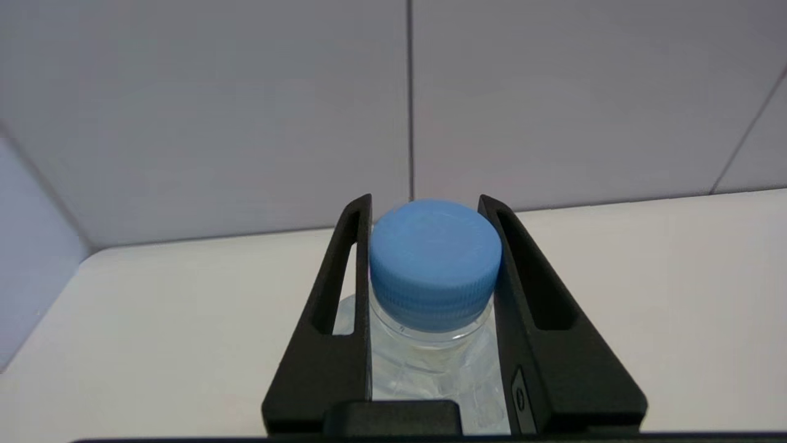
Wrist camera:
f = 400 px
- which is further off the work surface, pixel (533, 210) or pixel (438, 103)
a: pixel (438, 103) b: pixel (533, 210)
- a
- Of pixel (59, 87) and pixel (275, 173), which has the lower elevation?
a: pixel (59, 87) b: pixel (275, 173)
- b
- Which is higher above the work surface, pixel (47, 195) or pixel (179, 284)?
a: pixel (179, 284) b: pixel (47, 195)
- b
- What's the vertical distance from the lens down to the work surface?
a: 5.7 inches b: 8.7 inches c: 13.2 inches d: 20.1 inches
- c
